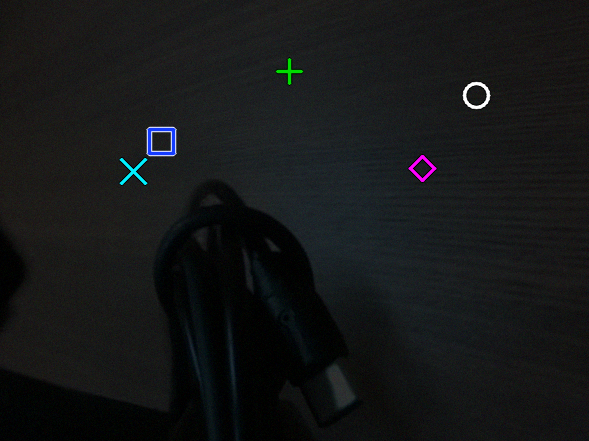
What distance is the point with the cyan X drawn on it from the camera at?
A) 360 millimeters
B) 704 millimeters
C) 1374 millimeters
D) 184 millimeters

A) 360 millimeters

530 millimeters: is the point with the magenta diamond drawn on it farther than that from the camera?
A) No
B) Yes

A) No

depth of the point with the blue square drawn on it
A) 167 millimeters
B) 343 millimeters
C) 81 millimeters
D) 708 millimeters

B) 343 millimeters

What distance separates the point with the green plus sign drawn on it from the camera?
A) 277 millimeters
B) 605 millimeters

A) 277 millimeters

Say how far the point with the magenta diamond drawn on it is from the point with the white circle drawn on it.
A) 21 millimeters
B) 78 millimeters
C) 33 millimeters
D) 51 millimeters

C) 33 millimeters

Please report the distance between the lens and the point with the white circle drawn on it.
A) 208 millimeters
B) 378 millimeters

A) 208 millimeters

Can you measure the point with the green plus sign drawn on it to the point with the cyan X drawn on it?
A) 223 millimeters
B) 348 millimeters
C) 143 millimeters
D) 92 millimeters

C) 143 millimeters

